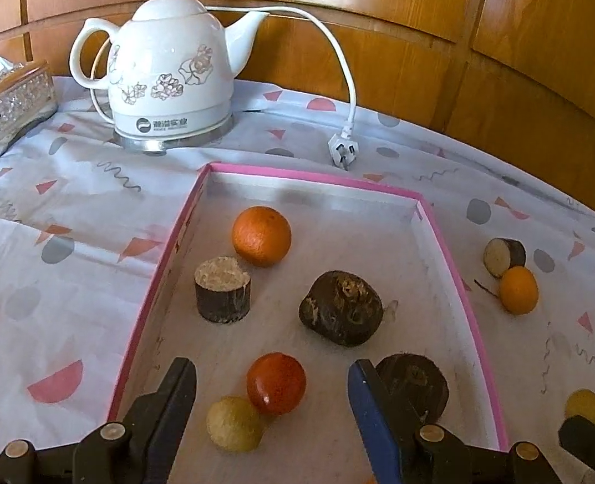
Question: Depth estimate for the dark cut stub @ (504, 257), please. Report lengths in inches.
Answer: 10.3 in

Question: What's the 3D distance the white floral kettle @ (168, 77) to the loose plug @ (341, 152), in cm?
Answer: 19.7 cm

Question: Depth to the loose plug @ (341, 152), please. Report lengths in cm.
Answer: 36.1 cm

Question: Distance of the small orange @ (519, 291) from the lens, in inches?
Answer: 9.1 in

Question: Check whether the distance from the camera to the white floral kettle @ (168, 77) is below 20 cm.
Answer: No

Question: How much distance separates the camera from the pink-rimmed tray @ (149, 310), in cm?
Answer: 16.2 cm

